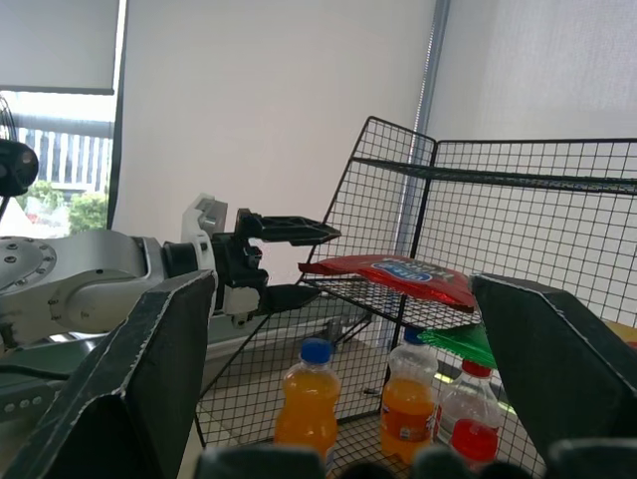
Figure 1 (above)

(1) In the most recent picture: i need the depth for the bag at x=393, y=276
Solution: around 33 centimeters
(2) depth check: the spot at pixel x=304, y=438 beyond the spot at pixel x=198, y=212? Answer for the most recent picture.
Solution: yes
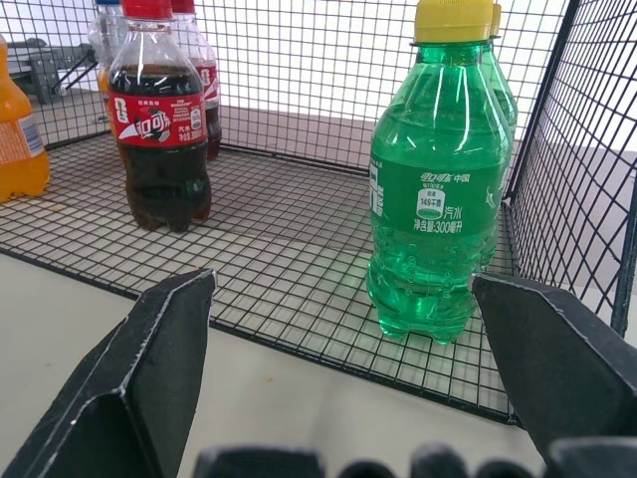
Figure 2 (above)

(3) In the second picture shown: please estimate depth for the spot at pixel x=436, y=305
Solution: around 20 centimeters
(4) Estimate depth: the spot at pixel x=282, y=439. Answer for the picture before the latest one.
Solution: around 37 centimeters
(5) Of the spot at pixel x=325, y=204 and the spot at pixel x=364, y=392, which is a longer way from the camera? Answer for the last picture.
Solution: the spot at pixel x=325, y=204
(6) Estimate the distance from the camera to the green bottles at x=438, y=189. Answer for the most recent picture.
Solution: around 17 centimeters
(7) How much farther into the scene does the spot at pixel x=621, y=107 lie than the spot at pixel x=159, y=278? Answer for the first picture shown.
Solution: around 41 centimeters
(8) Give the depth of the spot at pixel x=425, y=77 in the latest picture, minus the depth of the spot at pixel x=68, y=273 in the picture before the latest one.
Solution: -6 centimeters
